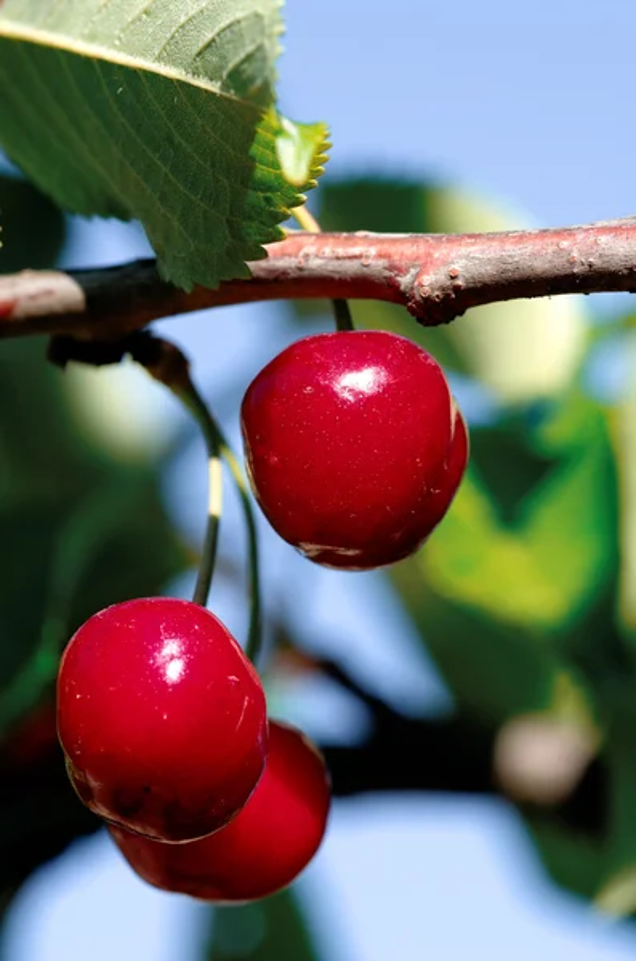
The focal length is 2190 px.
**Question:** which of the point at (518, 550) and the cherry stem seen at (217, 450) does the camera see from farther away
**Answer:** point at (518, 550)

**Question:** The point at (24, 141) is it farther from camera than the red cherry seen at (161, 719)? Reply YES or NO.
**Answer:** YES

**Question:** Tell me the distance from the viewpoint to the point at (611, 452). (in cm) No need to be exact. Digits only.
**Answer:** 31

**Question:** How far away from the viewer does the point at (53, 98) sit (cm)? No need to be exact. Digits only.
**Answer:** 21

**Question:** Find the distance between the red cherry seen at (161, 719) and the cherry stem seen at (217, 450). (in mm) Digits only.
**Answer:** 34

